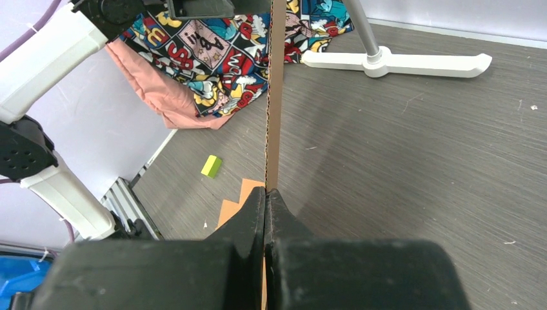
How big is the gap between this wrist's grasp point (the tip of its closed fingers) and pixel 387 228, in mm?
364

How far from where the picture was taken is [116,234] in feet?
1.909

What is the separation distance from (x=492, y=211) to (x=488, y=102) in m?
0.182

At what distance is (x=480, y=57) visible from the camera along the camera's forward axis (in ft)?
1.446

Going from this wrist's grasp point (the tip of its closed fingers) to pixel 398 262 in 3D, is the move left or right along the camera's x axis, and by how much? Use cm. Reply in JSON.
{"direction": "right", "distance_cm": 1.8}

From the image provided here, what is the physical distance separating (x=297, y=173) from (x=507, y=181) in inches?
13.20

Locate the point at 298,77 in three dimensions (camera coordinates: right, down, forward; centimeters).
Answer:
(6.9, -20.0, 68.6)

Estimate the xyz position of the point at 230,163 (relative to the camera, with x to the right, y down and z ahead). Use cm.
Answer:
(-9.5, 1.2, 67.5)

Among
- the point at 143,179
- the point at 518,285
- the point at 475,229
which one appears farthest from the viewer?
the point at 143,179

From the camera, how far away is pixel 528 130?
406 mm

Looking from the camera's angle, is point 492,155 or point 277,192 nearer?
point 277,192

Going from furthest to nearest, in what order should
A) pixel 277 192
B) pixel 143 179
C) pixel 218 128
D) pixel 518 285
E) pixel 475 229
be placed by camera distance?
1. pixel 143 179
2. pixel 218 128
3. pixel 475 229
4. pixel 518 285
5. pixel 277 192

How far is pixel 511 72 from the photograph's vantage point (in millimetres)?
451

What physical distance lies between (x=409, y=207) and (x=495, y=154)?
0.147m

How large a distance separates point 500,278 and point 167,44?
76.4 cm

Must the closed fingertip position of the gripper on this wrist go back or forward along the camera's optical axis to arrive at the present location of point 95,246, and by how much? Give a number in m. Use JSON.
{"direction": "back", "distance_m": 0.116}

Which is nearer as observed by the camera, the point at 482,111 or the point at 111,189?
the point at 482,111

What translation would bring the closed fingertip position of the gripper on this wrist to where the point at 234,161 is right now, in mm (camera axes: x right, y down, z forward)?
(-82, -10, 522)

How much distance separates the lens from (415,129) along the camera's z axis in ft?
1.607

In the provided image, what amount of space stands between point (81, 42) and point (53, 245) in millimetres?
751

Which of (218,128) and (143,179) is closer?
(218,128)

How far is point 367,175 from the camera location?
49.7cm

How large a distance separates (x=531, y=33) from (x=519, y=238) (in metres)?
0.338

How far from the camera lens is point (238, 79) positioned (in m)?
0.758

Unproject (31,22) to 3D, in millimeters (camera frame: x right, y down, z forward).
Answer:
(-516, -293, 598)

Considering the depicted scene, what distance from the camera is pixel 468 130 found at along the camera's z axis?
446 millimetres

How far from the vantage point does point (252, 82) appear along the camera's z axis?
743 millimetres
